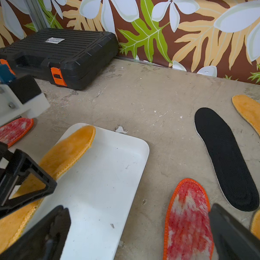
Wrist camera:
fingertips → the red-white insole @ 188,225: 18.5 cm
